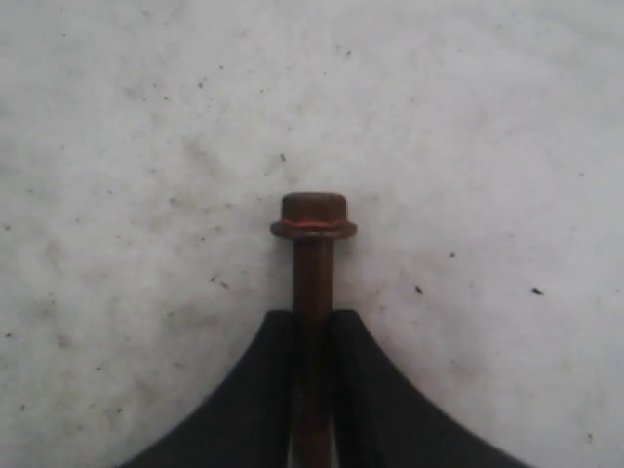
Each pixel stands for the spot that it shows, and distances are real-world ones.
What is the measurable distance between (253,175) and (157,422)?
67mm

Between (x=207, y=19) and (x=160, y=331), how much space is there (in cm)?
7.7

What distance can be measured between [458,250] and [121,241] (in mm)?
84

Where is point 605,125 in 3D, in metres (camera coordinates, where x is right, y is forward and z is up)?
(0.072, 0.119, 0.022)

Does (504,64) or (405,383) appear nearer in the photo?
(405,383)

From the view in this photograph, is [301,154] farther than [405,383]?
Yes

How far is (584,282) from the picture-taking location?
0.399ft

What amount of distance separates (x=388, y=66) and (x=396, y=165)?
24mm

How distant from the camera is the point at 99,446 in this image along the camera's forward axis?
12.1cm

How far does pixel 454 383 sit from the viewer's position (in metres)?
0.12

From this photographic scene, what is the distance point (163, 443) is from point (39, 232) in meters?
0.07

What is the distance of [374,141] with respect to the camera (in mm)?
117

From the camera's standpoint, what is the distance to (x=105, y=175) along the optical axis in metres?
0.12

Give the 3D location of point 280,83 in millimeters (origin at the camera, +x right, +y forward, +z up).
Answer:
(-8, 116, 31)

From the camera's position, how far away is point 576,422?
12.5 centimetres

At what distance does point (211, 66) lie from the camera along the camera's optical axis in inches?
4.54

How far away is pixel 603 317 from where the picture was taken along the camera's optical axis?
0.12m

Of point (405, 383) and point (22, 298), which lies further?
point (22, 298)

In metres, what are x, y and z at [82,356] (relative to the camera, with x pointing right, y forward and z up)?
(-0.057, 0.119, -0.036)

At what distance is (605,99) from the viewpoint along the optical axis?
118 mm

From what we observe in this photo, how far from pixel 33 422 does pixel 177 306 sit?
47 mm
